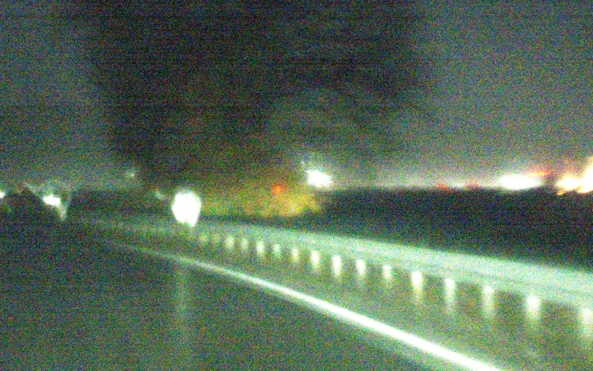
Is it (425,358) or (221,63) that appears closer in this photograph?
(425,358)

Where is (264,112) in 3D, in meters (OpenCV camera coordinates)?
(-0.92, -2.08, 37.94)

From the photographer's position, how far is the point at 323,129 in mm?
35437

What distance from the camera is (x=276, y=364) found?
36.2 ft

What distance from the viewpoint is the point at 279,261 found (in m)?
23.3

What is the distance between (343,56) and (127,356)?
2395 centimetres

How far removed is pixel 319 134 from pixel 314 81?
201 centimetres

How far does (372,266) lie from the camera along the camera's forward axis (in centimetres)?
1926

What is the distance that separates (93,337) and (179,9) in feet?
82.1

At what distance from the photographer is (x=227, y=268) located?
2386cm

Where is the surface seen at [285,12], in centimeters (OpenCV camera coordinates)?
(-27, -405, 3128)

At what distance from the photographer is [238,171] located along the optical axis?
1365 inches

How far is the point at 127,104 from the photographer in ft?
163

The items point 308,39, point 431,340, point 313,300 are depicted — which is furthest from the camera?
point 308,39

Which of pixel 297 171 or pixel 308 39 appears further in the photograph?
pixel 308 39

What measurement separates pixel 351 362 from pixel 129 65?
1555 inches

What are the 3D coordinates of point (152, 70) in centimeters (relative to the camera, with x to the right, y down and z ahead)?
(-536, -424, 4923)

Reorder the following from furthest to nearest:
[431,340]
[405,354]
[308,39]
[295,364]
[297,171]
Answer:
[308,39], [297,171], [431,340], [405,354], [295,364]

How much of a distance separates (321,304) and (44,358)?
19.2ft

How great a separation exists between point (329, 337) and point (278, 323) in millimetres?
1362

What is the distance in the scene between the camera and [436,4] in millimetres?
35432

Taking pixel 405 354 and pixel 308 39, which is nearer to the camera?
pixel 405 354

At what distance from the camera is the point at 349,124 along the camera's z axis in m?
34.0
